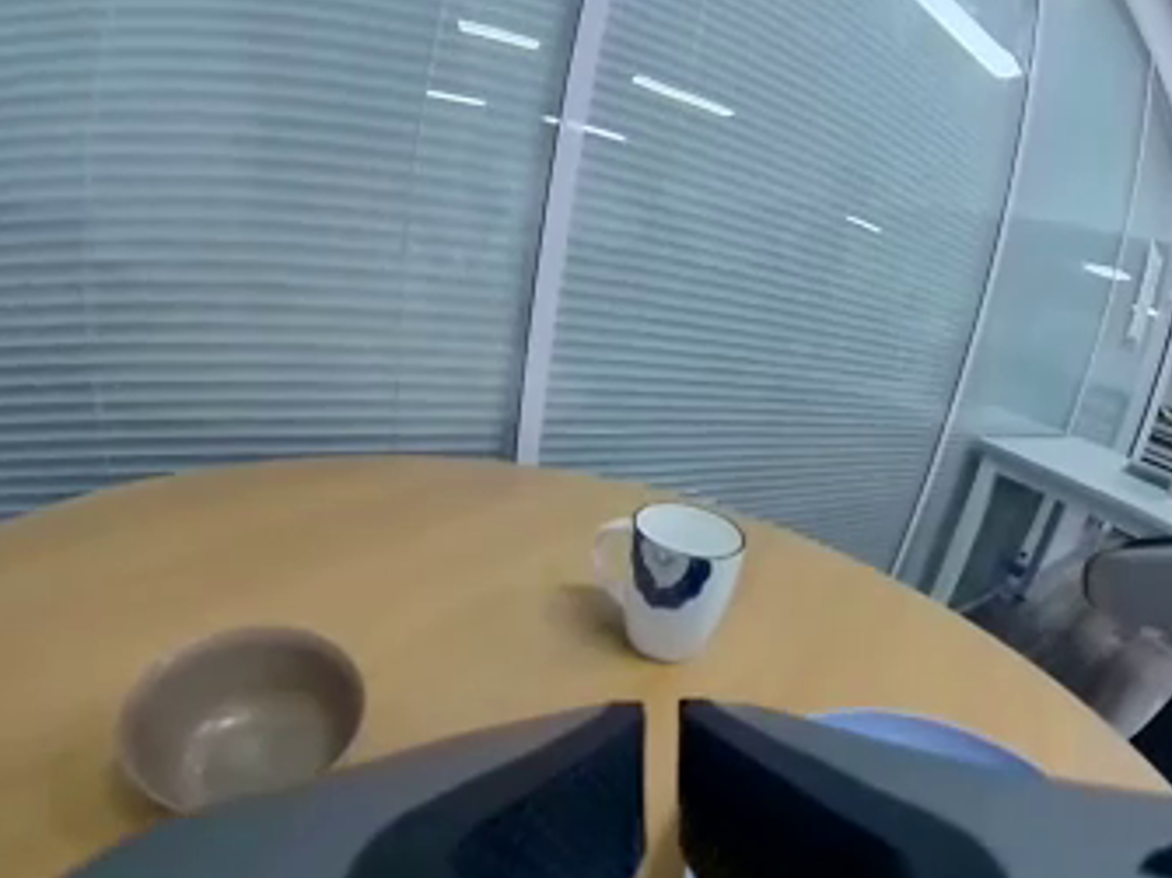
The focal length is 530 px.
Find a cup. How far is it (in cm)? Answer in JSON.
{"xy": [669, 564], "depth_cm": 32.4}
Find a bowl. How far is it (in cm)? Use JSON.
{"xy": [243, 711], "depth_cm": 22.3}
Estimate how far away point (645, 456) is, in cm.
81.7
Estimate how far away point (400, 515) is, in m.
0.474
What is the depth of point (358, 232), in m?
0.517
